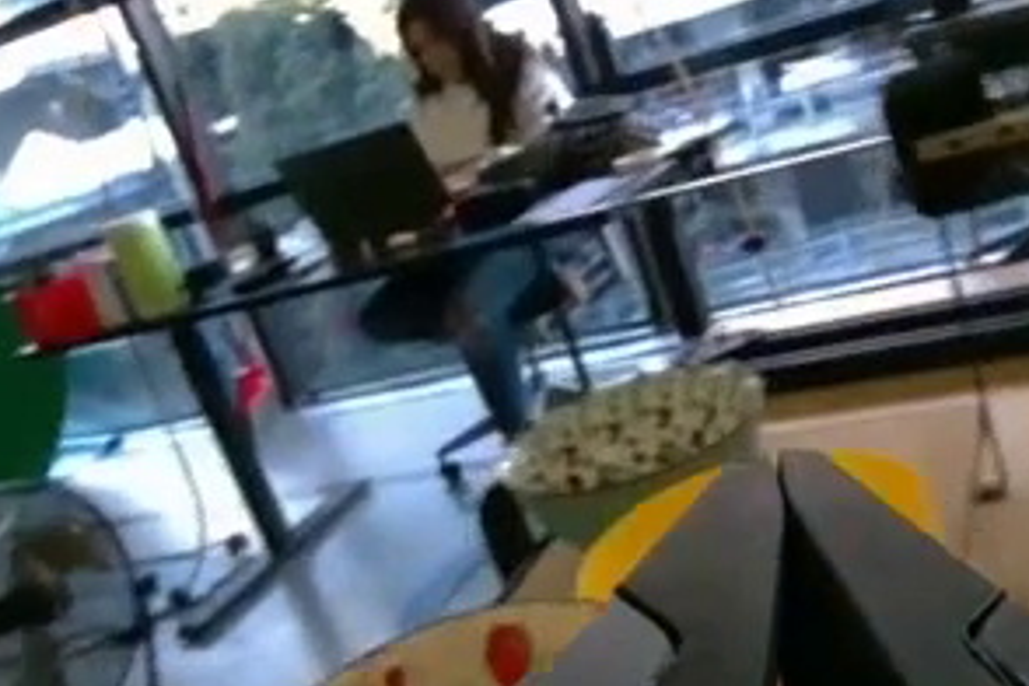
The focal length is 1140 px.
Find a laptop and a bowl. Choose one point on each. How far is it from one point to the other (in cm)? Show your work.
Laptop: pixel (365, 183), depth ≈ 230.5 cm
Bowl: pixel (582, 446), depth ≈ 54.1 cm
Difference in the image plane ≈ 66.5 cm
Depth difference = 230.5 − 54.1 = 176.4 cm
Total distance = √(difference in the image plane² + depth difference²) = √(66.5² + 176.4²) = 188.5 cm
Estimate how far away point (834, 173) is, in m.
3.215
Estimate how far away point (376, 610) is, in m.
2.445
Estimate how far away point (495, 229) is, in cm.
207.5
